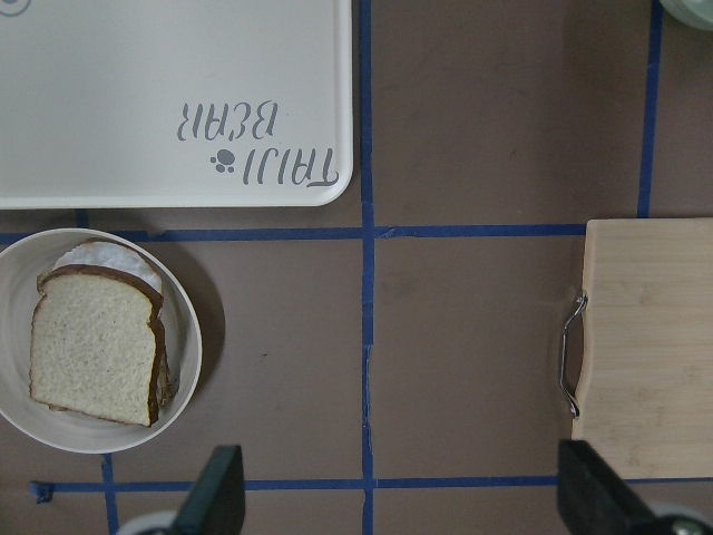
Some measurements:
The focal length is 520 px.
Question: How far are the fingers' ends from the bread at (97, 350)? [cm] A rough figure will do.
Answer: 34 cm

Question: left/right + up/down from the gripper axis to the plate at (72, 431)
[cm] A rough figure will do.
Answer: 27 cm to the left; 12 cm down

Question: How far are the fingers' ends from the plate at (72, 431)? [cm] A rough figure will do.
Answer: 41 cm

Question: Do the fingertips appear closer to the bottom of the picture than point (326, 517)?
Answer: no

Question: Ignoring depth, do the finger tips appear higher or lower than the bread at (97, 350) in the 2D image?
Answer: lower

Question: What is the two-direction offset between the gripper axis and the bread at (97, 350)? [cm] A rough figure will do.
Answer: 23 cm to the left; 4 cm down

